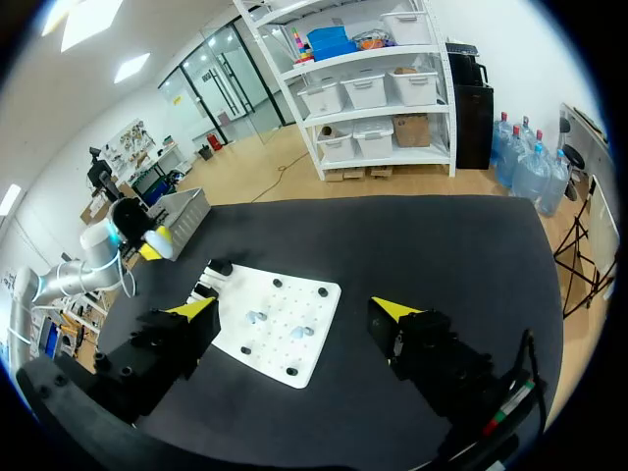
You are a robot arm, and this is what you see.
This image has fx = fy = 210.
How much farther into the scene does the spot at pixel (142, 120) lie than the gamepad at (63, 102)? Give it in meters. no gamepad visible
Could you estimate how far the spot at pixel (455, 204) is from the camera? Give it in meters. 0.30 m
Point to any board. (270, 325)
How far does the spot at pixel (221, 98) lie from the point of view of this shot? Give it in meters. 3.33 m
